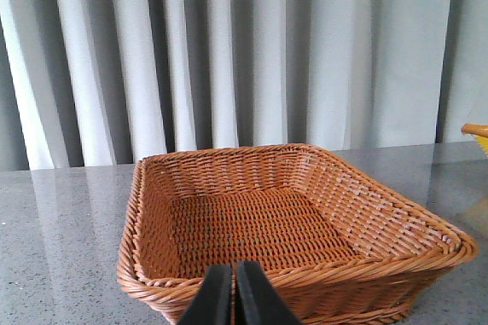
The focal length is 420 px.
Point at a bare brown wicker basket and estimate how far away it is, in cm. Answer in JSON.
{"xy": [377, 247], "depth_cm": 36.8}
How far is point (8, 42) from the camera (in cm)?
66.0
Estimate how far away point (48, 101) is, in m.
0.703
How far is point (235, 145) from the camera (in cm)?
76.0
